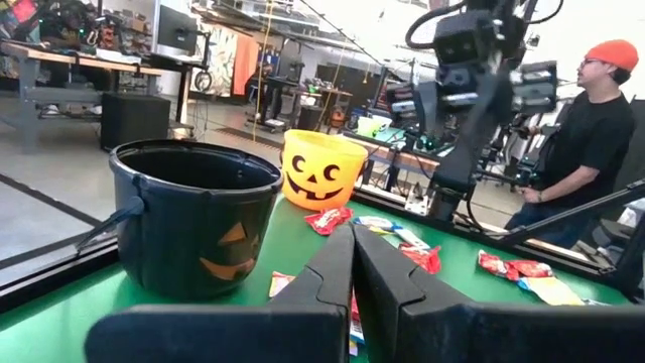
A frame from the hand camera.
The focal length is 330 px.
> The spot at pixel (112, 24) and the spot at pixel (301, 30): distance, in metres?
I'd say 2.435 m.
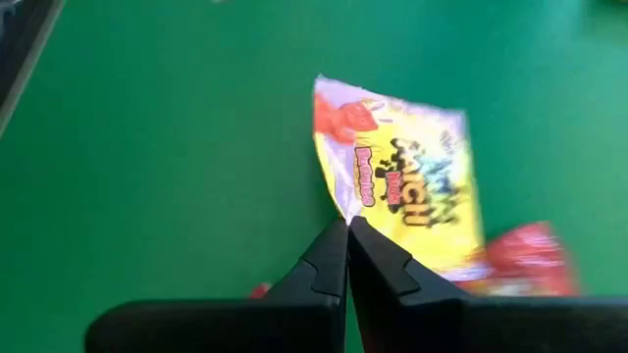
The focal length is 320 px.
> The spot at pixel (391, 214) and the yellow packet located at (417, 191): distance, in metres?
I'd say 0.016 m.
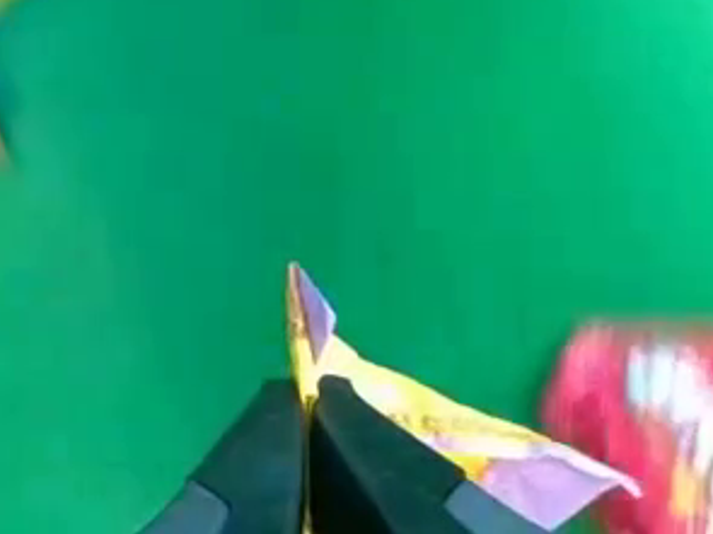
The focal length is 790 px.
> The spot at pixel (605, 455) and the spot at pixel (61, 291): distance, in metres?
I'd say 0.141 m.
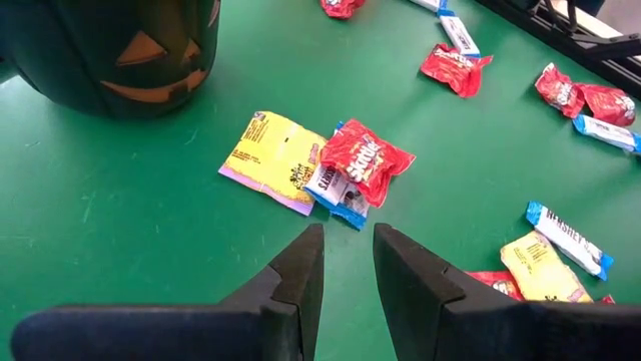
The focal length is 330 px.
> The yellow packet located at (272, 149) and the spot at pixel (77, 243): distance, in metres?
I'd say 0.157 m.
